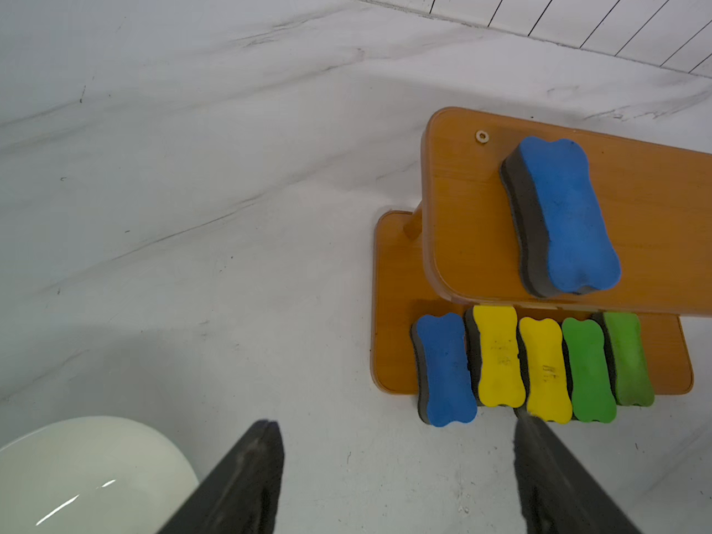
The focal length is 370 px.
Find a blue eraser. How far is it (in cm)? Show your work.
Pixel: (444, 394)
Edge pixels: (418, 373), (467, 365)
Apparent span = sqrt((467 - 418)**2 + (373 - 365)**2) = 50 px
True span ~ 3.6 cm
Distance = focal length * true span / apparent span = 370 * 3.6 / 50 = 26.6 cm
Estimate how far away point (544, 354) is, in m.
0.284
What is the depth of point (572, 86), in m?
0.443
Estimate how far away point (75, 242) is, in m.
0.259
